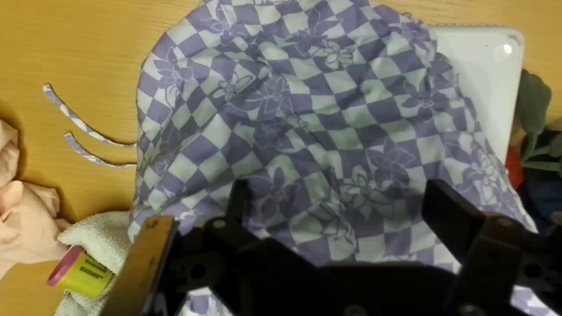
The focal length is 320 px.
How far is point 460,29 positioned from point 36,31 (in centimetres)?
42.2

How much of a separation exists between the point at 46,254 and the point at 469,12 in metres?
0.589

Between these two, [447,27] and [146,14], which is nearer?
[447,27]

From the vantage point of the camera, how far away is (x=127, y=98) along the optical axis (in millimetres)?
382

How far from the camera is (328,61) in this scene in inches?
7.94

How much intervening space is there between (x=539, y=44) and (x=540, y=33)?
1.3cm

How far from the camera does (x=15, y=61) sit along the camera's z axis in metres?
0.363

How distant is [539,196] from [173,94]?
0.449m

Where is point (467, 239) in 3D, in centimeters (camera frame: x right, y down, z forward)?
(7.0, 3.1, 12.1)

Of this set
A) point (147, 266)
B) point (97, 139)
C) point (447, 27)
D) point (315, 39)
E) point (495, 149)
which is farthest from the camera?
point (97, 139)

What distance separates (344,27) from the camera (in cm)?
21.0

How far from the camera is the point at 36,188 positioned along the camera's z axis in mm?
390

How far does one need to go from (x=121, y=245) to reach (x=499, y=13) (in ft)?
1.703

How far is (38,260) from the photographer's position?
15.80 inches

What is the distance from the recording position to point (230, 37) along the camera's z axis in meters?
0.210

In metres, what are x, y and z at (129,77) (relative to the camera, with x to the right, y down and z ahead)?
(-0.176, -0.094, 0.376)

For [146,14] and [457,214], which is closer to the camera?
[457,214]

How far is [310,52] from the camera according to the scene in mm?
206

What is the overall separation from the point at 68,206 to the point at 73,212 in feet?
0.034

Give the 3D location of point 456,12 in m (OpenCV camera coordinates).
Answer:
(0.208, -0.172, 0.382)

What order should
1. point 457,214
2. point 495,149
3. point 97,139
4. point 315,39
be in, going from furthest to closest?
point 97,139 > point 495,149 > point 315,39 > point 457,214

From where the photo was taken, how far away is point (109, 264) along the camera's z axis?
395mm

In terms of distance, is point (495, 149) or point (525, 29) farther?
point (525, 29)
